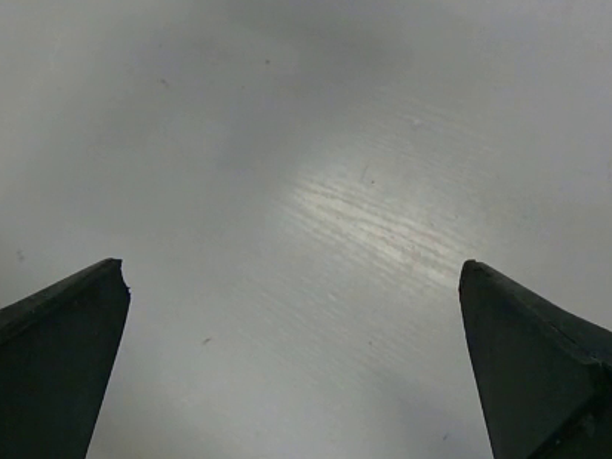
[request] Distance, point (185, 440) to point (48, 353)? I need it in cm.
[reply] Best guess: 25.7cm.
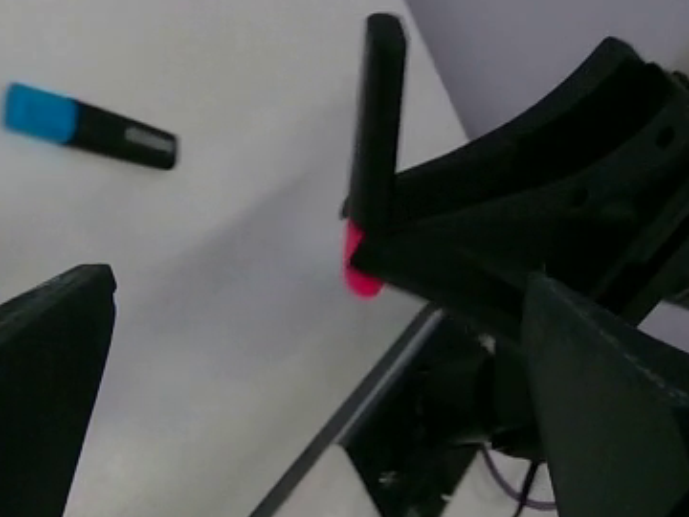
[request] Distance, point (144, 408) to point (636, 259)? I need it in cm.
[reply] Best guess: 28.0cm.
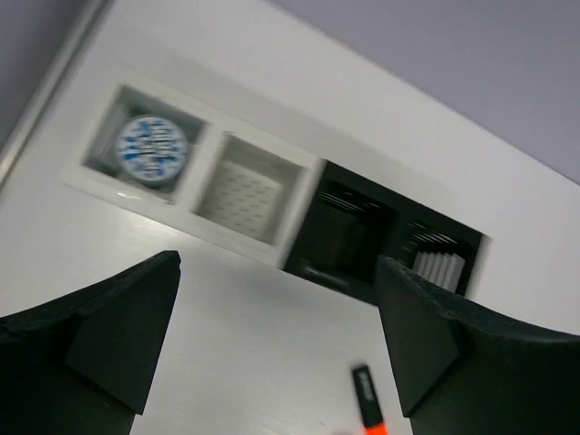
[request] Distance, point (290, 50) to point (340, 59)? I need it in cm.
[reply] Best guess: 6.8cm.
